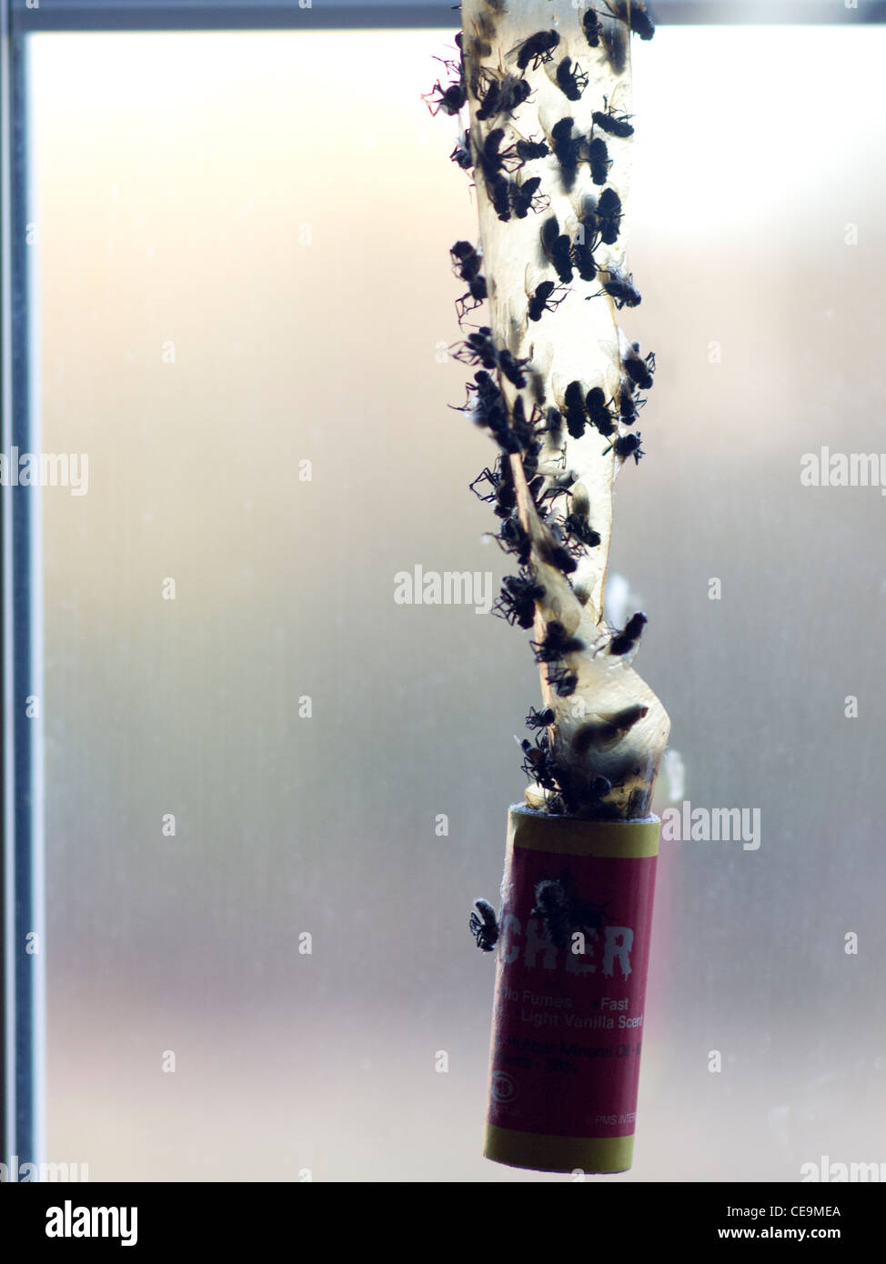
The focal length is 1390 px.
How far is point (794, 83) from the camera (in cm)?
29.0
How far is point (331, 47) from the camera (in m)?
0.29
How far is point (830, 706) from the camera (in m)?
0.29
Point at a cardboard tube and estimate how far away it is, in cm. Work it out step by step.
Pixel: (571, 994)
Edges: (557, 1170), (584, 822)
Apparent size = √((584 − 557)² + (1170 − 822)²) = 349 px
True size ≈ 5.6 cm
Distance from the camera = focal length × true size / apparent size = 1390 × 5.6 / 349 = 22.3 cm
